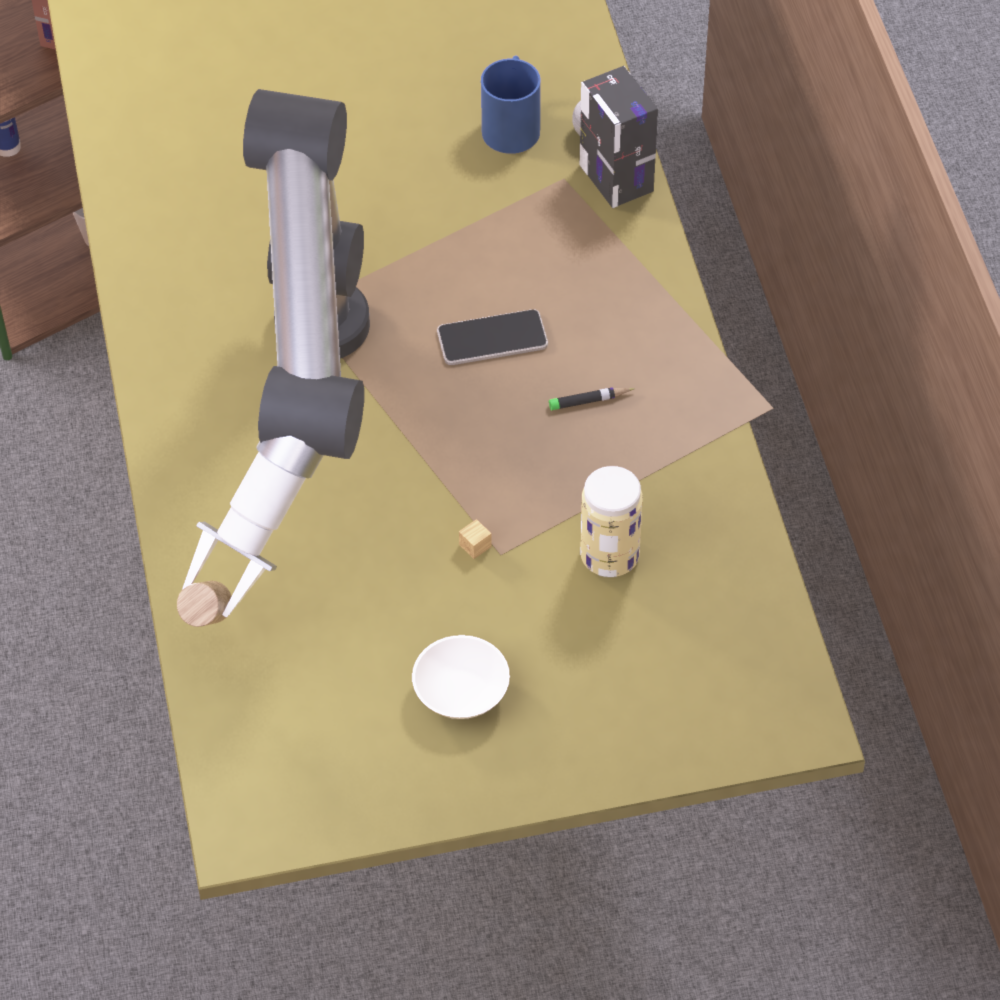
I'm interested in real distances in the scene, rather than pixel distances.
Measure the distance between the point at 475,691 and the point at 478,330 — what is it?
57.4cm

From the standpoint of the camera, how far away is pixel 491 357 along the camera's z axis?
373.5cm

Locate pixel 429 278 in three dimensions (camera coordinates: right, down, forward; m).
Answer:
(-0.097, -0.305, 3.824)

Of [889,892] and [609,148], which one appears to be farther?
[889,892]

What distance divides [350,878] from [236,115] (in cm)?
113.9

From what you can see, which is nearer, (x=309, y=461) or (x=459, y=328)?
(x=309, y=461)

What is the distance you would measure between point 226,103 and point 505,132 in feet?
1.377

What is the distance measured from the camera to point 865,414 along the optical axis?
14.049 ft

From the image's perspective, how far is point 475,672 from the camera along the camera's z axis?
3.438m

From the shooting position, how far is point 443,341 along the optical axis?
147.51 inches

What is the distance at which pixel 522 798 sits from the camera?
3335mm

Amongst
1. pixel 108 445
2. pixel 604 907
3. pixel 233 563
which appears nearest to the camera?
pixel 233 563

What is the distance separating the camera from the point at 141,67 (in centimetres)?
407.3

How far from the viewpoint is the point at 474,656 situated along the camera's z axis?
135.42 inches

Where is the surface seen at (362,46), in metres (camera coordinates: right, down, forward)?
(-0.203, -0.669, 4.095)

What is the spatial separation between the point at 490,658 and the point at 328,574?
25.1 cm

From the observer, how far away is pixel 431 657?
11.252 feet
